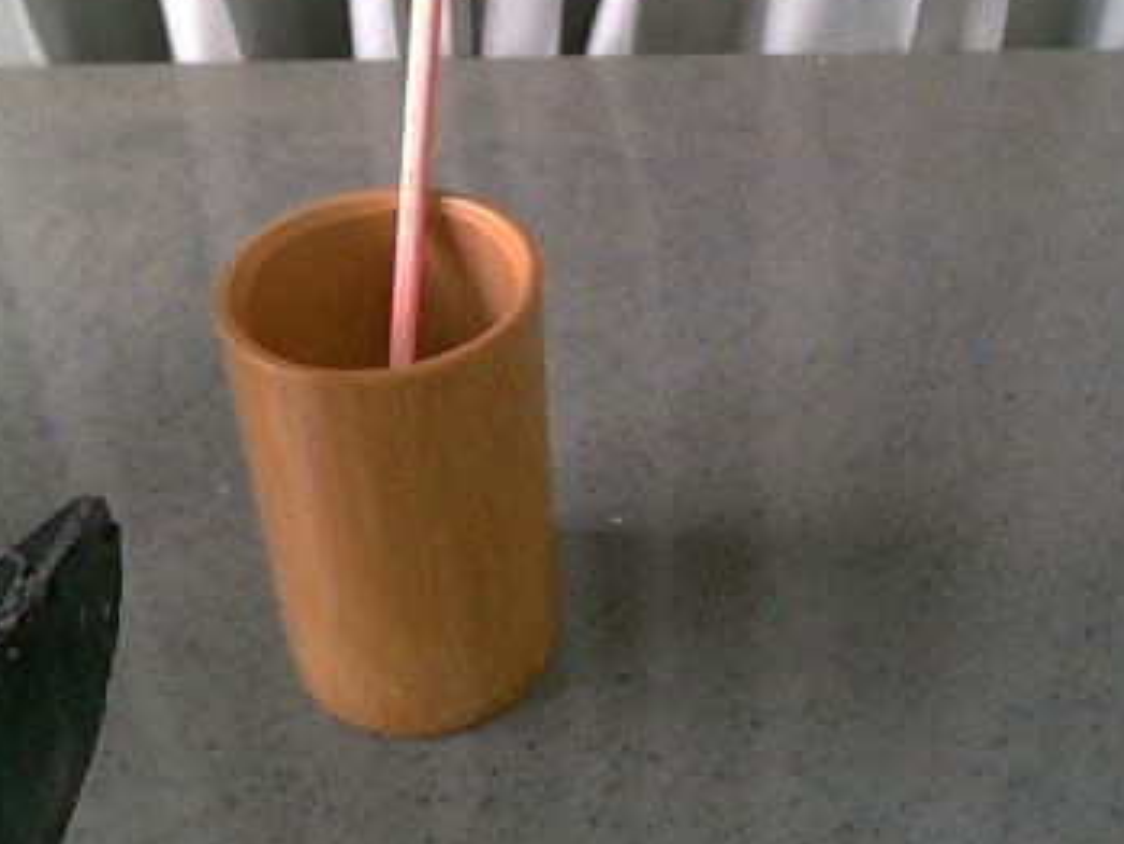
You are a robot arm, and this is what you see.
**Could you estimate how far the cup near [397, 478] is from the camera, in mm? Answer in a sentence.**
The range from the camera to the cup near [397, 478] is 301mm.

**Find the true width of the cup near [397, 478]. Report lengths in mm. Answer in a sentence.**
Edge to edge, the cup near [397, 478] spans 74mm.

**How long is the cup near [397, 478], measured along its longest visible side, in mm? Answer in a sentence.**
The maximum extent of the cup near [397, 478] is roughly 149mm.

